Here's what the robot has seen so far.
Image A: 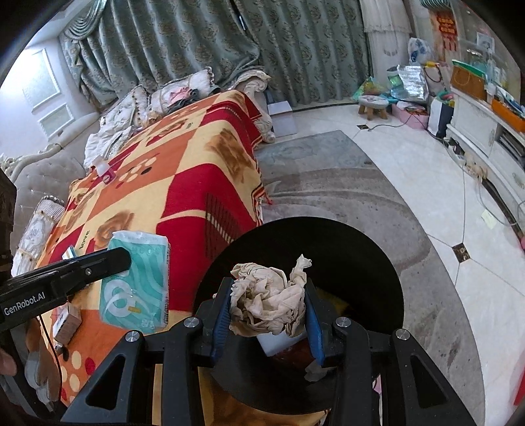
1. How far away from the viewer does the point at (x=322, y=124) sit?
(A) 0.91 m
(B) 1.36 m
(B) 1.36 m
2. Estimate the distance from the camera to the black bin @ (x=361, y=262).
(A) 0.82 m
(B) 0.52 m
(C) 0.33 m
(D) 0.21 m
(D) 0.21 m
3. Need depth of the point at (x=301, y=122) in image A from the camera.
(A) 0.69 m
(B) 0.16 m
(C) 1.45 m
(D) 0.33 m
(C) 1.45 m
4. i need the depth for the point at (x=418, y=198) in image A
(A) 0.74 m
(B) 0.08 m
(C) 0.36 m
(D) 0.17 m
(A) 0.74 m
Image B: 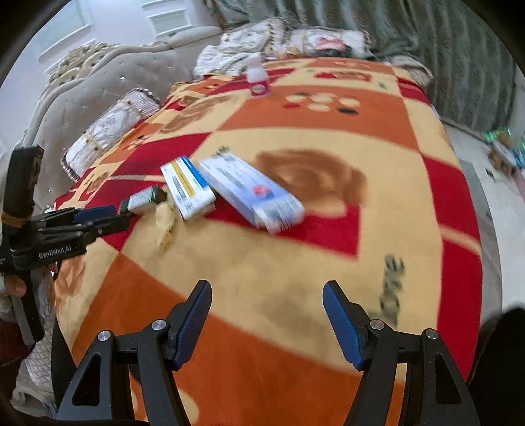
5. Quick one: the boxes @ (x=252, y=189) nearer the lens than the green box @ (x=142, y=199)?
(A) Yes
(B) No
(A) Yes
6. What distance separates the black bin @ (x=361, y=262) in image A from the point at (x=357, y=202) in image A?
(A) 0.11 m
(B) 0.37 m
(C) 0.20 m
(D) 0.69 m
(D) 0.69 m
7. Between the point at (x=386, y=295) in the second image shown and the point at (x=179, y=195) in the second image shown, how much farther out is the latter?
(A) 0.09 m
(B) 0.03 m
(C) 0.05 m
(A) 0.09 m
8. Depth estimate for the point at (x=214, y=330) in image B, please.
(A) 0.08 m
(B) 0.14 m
(B) 0.14 m
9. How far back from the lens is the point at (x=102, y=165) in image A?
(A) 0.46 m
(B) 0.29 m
(A) 0.46 m
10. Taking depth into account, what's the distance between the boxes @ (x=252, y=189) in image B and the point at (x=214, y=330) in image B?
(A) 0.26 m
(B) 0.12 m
(B) 0.12 m
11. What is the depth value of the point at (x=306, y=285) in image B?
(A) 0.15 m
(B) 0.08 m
(A) 0.15 m
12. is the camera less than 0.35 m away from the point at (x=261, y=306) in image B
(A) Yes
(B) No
(A) Yes
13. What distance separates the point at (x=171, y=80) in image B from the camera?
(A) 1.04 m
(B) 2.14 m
(A) 1.04 m
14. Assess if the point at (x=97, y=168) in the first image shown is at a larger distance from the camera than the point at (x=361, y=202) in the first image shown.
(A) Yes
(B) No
(B) No
